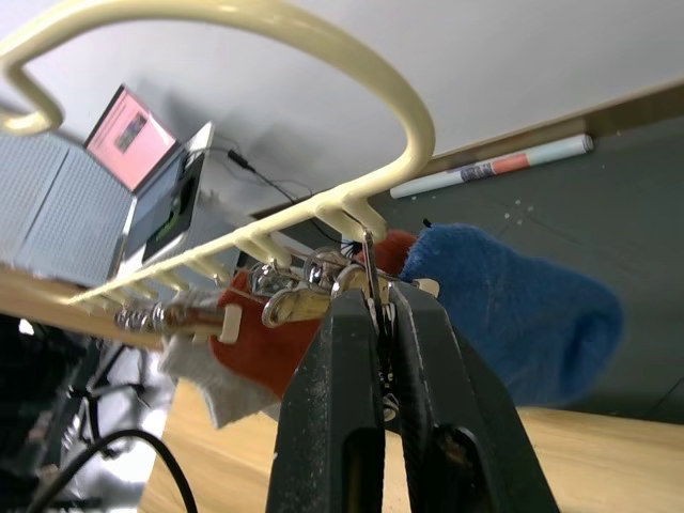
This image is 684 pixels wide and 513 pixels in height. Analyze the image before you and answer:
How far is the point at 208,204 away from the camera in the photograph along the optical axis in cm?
110.0

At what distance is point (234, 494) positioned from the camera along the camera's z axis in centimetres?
48.7

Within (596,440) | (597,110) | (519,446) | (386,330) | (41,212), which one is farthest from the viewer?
(41,212)

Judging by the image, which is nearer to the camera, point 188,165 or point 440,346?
point 440,346

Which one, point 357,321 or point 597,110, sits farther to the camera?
point 597,110

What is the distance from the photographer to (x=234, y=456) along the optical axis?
0.514m

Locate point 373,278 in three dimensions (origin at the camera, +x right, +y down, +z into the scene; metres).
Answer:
(0.007, 0.005, 0.105)

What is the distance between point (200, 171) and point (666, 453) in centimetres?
102.4

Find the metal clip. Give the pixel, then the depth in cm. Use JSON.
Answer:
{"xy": [369, 280], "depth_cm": 10.6}

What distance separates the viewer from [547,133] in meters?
1.066

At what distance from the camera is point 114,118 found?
3.838 feet

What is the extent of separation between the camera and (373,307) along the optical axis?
96mm

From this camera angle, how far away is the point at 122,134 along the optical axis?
1.195m

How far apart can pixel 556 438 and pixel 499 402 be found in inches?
10.55

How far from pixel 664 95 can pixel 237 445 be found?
1.088m

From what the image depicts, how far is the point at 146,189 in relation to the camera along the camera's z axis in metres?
1.309

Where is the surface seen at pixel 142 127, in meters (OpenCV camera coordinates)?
(-0.559, -0.359, 1.152)

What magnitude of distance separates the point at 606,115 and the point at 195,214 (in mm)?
1014
